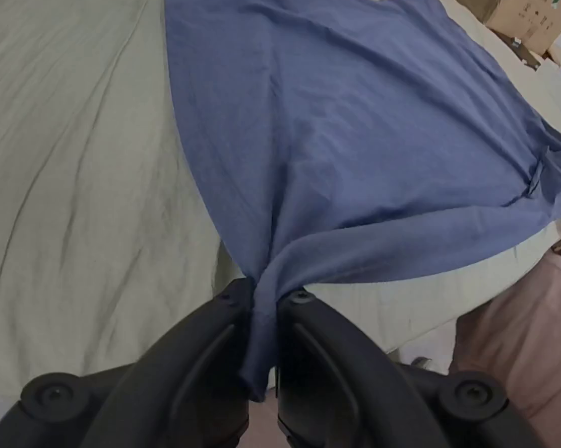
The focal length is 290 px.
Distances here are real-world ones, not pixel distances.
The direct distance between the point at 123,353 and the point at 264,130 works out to 20.3 cm.
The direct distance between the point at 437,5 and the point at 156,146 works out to 64.6 cm.
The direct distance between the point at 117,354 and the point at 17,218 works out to 12.9 cm.
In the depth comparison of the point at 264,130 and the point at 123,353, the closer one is the point at 123,353.
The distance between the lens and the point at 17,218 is 16.1 cm.
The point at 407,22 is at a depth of 38.7 cm.
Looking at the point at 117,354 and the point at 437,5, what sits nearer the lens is the point at 117,354.
